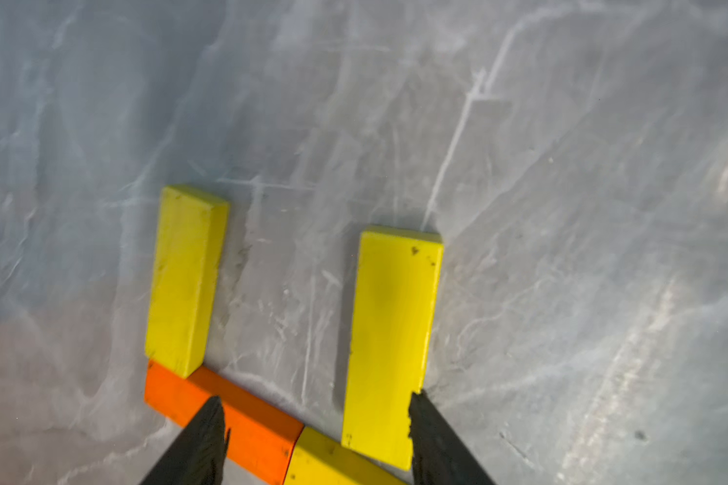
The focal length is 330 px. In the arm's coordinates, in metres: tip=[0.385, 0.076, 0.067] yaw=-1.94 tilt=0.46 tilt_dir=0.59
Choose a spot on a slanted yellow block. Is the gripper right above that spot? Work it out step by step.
Slanted yellow block: pixel (392, 342)
Going straight down, the gripper lands at: (358, 342)
Gap right in the picture ≈ 0.014 m
Gap up in the picture ≈ 0.003 m
Picture right, in the arm's axes = (cos(yaw), sin(yaw)) = (cos(-1.94), sin(-1.94)) = (-0.361, -0.933)
Picture up, in the arm's axes = (-sin(yaw), cos(yaw)) = (0.933, -0.361)
Move = gap right * picture right + gap up * picture up = 0.014 * (-0.361, -0.933) + 0.003 * (0.933, -0.361) = (-0.002, -0.014) m
New position = tip + move = (0.385, 0.076) + (-0.002, -0.014) = (0.383, 0.062) m
Length of the move = sqrt((-0.002)^2 + (-0.014)^2) = 0.014 m
Lined up (within 0.02 m)? 0.014 < 0.02, so yes
